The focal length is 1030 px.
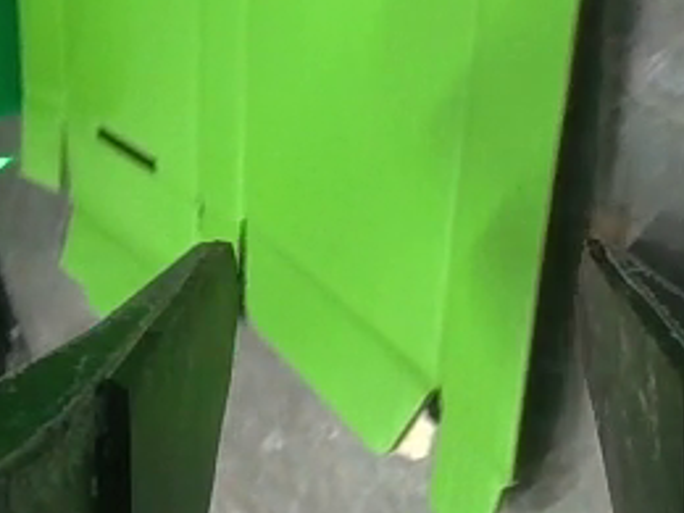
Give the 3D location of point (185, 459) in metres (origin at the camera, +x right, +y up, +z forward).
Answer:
(-0.017, -0.022, 0.119)

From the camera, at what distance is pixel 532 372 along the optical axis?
0.556ft

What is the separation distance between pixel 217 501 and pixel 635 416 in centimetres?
20.3

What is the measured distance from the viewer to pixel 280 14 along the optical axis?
0.210 metres

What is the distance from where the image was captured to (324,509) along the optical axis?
0.243m

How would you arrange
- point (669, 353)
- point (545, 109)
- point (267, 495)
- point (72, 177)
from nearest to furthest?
1. point (669, 353)
2. point (545, 109)
3. point (267, 495)
4. point (72, 177)

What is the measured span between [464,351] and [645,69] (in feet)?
0.198

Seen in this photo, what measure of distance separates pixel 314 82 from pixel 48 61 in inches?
5.72

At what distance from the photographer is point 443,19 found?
0.164m

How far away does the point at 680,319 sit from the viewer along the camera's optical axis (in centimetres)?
10.9

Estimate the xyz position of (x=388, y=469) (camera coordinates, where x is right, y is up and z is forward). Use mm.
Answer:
(10, -43, 215)

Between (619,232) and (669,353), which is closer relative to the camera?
(669,353)

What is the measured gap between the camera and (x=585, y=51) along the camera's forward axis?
144 millimetres

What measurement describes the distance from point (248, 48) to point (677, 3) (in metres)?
0.115

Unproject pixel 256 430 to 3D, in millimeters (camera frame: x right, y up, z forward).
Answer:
(-21, -43, 266)

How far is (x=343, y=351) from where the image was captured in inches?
8.31

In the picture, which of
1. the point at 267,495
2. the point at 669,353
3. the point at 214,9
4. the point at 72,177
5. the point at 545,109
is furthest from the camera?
the point at 72,177

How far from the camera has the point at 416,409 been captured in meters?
0.189

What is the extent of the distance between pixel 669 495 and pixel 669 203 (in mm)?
50

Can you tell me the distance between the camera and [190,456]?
12.2cm

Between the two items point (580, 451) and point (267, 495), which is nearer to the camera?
point (580, 451)

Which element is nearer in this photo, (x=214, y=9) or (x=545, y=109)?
(x=545, y=109)
